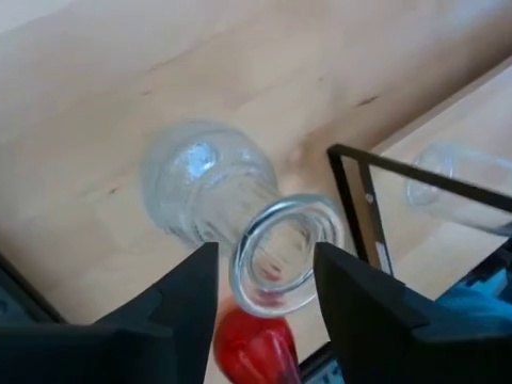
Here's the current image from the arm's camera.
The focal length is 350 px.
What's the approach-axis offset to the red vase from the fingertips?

4.6 inches.

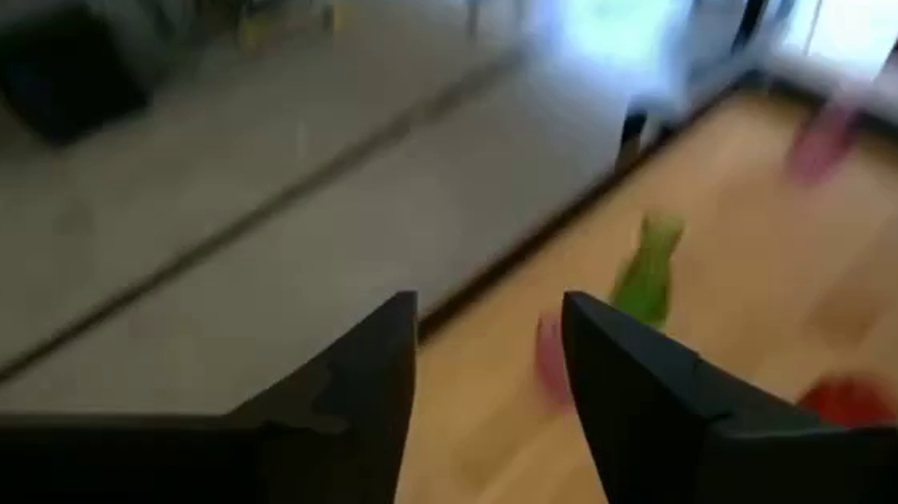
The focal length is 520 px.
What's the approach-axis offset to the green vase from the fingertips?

14.1 inches.

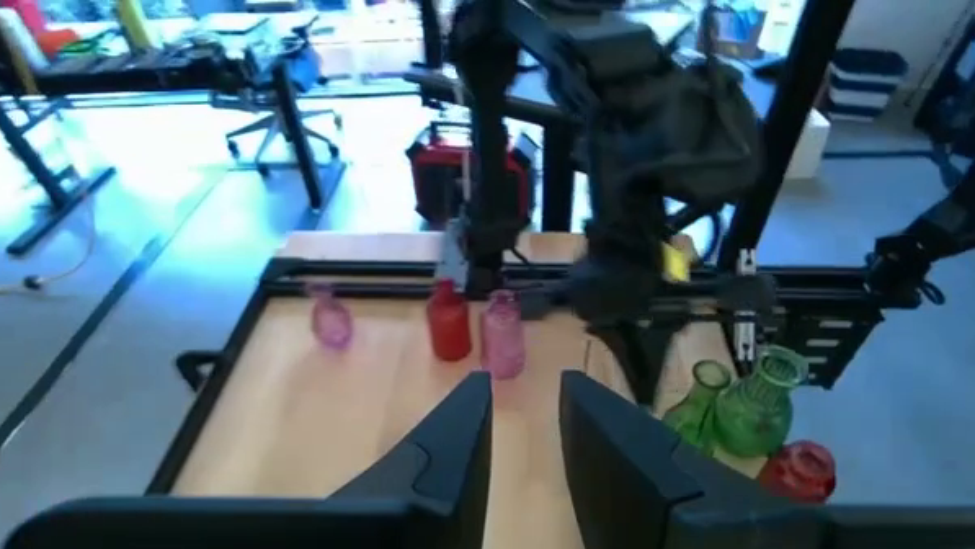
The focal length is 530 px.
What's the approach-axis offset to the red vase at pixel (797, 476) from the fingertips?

10.6 inches.

